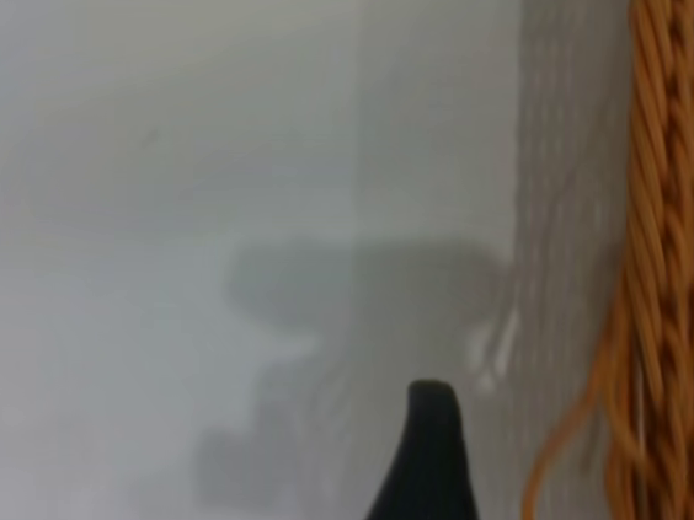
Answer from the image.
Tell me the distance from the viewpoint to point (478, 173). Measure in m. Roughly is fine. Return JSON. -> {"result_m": 0.29}
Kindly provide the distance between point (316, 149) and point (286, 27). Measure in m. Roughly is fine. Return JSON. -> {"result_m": 0.05}
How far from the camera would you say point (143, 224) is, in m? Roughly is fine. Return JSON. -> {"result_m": 0.29}
